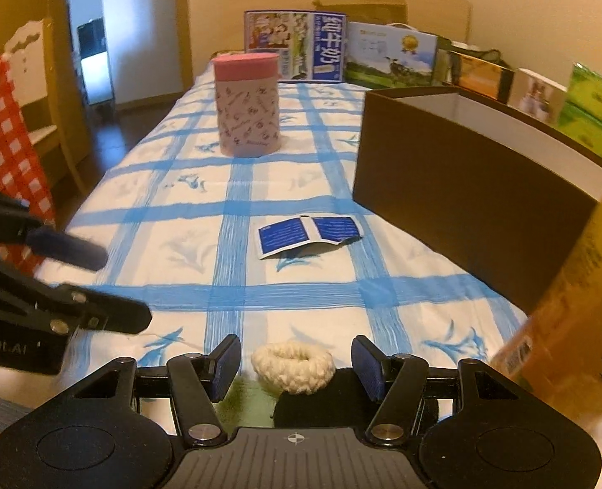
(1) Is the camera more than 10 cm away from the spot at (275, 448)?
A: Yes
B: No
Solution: B: No
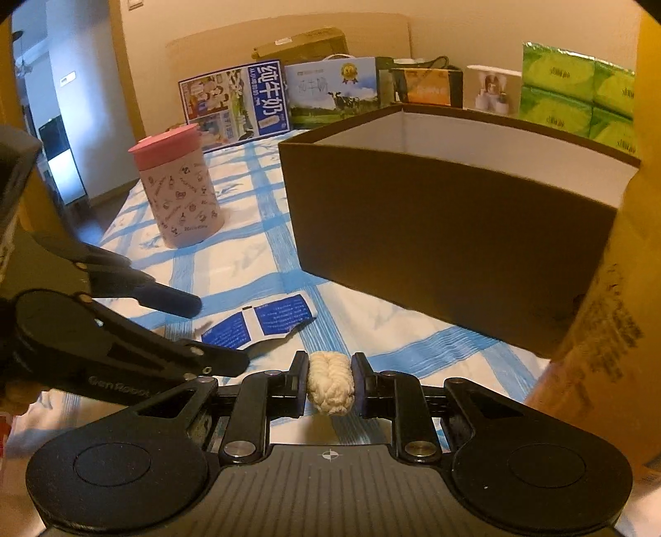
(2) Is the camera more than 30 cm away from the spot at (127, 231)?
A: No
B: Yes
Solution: B: Yes
